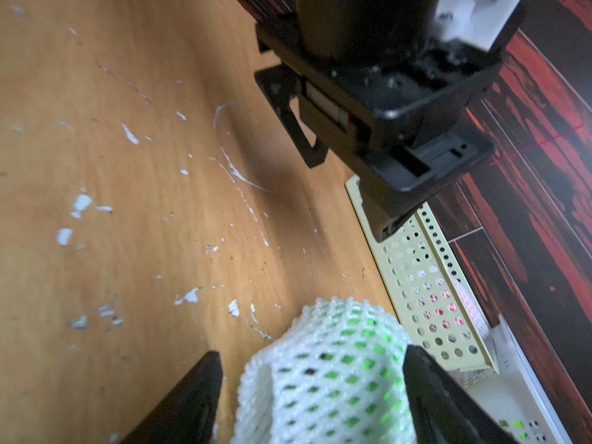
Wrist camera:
Input: Pixel (x=559, y=268) and the green apple seen at (x=349, y=380): which is further from the camera?
Output: pixel (x=559, y=268)
Input: From the camera, how far is pixel (x=421, y=368)?
Output: 8.4 centimeters
Input: In this picture, how far from the camera is pixel (x=212, y=390)?
Output: 9.1 centimeters
Input: Range to pixel (x=183, y=122)?
Output: 17.8 centimeters
Input: What's the distance from my viewpoint to pixel (x=66, y=413)?
Output: 8.2 centimeters
Input: Let me know the depth of pixel (x=50, y=284).
Output: 9.2 centimeters
Input: Could you work out the distance between the green apple seen at (x=349, y=380) and pixel (x=105, y=337)?
Output: 9.5 centimeters
